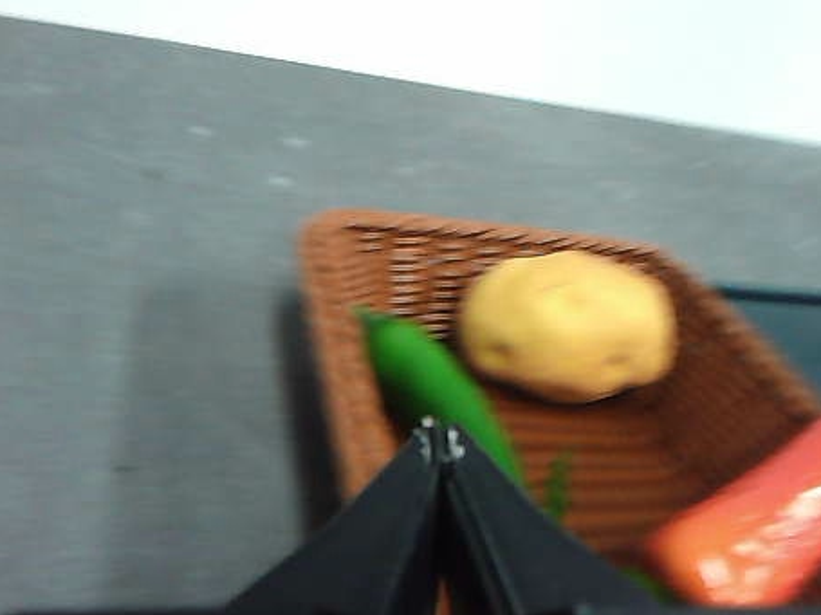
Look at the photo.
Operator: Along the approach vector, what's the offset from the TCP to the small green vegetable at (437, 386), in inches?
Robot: 6.3
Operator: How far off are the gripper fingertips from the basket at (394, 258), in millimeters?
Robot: 245
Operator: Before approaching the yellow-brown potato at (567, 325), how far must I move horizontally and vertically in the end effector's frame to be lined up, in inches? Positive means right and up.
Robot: +2.0, -2.3
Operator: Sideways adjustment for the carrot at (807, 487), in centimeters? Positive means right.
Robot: +11.5
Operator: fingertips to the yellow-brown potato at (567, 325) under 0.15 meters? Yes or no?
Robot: No
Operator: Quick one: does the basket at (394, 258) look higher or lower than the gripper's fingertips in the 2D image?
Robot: Higher
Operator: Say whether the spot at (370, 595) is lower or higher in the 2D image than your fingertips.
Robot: Lower
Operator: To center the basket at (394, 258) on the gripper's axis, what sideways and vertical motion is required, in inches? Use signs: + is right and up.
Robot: -0.8, -1.9
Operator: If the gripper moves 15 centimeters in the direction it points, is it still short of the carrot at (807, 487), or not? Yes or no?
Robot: No
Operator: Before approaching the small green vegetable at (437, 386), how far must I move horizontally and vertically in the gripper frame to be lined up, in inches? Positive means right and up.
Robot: -0.1, -2.8
